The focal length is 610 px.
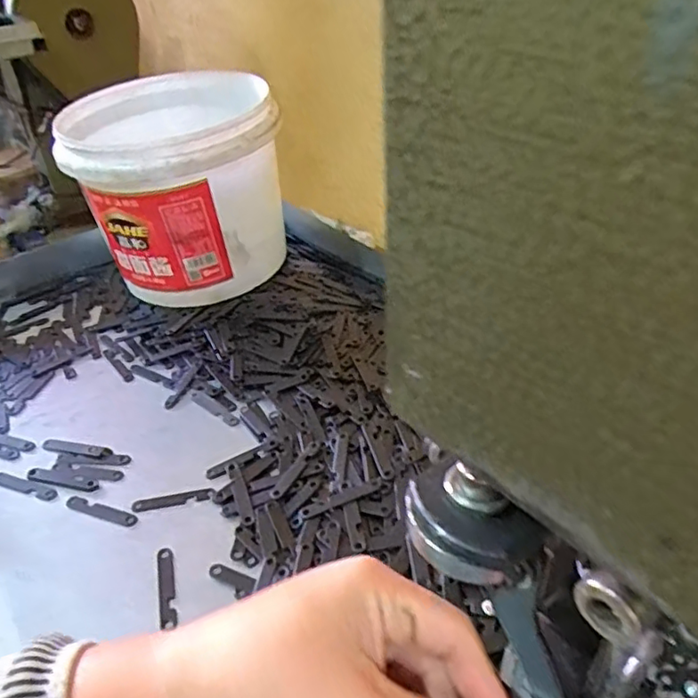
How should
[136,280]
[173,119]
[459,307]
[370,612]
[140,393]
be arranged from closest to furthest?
1. [459,307]
2. [370,612]
3. [140,393]
4. [136,280]
5. [173,119]

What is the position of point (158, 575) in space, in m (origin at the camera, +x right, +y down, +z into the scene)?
(-0.110, 0.131, 0.354)

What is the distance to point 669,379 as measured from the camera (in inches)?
2.37

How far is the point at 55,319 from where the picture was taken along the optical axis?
0.566 meters

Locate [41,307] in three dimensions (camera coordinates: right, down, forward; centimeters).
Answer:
(-29.0, -3.9, 57.9)

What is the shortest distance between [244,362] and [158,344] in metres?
0.087

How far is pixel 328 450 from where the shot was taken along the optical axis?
0.410 m

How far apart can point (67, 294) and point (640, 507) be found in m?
0.612

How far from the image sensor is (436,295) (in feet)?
0.268

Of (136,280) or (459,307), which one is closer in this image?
(459,307)

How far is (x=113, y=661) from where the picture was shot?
0.758 feet

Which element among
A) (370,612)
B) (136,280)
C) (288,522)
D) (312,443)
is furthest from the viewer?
(136,280)

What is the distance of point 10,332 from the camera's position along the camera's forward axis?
551mm

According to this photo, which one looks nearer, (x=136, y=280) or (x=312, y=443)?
(x=312, y=443)

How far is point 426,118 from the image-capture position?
0.070 metres

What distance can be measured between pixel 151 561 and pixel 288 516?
8.2 cm

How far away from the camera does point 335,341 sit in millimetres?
496

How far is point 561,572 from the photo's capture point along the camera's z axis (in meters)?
0.179

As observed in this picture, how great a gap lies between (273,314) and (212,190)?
0.382ft

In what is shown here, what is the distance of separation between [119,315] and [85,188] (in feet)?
0.384

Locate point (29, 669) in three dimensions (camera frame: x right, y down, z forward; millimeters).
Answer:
(-121, 122, 233)

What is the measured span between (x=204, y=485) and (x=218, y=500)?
0.016 metres

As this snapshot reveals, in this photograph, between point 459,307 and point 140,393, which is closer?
point 459,307
